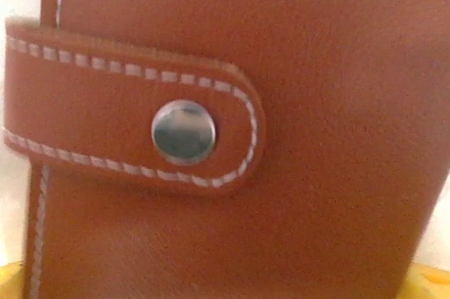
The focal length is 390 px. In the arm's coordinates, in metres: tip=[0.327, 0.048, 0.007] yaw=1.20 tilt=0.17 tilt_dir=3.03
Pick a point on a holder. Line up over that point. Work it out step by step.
Holder: at (267, 42)
Going straight down, the gripper lands at: (211, 279)
Offset right in the image ≈ 0.009 m
Offset up in the image ≈ 0.057 m
Image right, in the arm's axes = (cos(yaw), sin(yaw)) = (cos(1.20), sin(1.20)) = (0.362, 0.932)
Image up, in the arm's axes = (-sin(yaw), cos(yaw)) = (-0.932, 0.362)
Move = offset right × image right + offset up × image up = 0.009 × (0.362, 0.932) + 0.057 × (-0.932, 0.362) = (-0.050, 0.029) m
Target = tip + move = (0.327, 0.048) + (-0.050, 0.029) = (0.277, 0.077) m
Distance to move = √((-0.050)² + 0.029²) = 0.058 m
Already lined up (within 0.02 m)? 0.058 ≥ 0.02, so no
